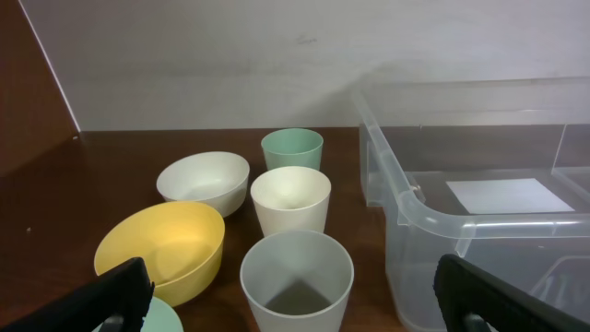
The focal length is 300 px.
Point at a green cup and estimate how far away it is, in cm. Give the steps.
Location: (291, 146)
Edges: (263, 149), (321, 149)
Size in pixels = 321 - 263 = 58 px
True size ≈ 7.6 cm
Distance = focal length * true size / size in pixels = 300 * 7.6 / 58 = 39.3 cm
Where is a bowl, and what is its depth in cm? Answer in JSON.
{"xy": [171, 234], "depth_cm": 34.2}
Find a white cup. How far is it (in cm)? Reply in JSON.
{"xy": [289, 190], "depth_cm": 33.1}
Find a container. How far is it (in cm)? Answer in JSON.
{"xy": [455, 132], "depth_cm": 41.3}
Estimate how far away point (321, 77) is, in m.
0.581
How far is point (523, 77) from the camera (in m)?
0.552
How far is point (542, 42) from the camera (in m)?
0.521
